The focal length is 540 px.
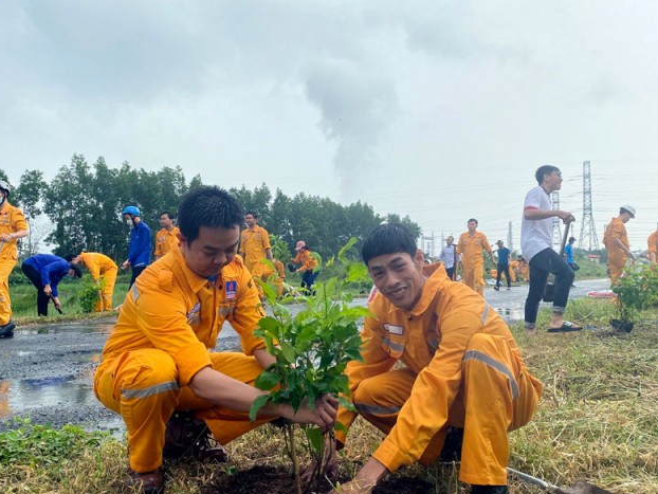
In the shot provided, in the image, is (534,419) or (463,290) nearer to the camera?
(463,290)

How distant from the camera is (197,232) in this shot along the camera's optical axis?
2.50m

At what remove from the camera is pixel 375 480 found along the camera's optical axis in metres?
2.08

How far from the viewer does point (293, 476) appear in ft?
8.20

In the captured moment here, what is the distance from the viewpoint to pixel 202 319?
284 cm

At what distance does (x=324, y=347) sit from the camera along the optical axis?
77.6 inches

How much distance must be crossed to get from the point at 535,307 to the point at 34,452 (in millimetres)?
5901

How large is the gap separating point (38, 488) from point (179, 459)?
2.19ft

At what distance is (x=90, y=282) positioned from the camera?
12153mm

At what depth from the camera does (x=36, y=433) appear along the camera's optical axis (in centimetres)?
312

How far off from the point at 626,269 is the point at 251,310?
6586mm

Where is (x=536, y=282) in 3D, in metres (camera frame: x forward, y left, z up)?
(6.88, -2.62, -0.46)

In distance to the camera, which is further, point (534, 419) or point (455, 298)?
point (534, 419)

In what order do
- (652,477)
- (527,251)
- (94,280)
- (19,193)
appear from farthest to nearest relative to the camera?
(19,193) → (94,280) → (527,251) → (652,477)

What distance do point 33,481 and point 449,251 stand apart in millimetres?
13944

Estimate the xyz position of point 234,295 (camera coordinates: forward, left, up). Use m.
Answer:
(2.92, 0.52, -0.27)

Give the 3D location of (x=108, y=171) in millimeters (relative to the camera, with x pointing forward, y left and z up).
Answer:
(36901, 15326, 5200)

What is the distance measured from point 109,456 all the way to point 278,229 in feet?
142

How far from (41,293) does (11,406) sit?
24.2 feet

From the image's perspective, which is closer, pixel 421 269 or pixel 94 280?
pixel 421 269

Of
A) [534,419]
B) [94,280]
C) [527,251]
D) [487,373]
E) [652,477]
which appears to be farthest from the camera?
[94,280]

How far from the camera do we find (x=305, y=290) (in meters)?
2.12

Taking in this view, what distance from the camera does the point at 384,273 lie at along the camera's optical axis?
2575mm
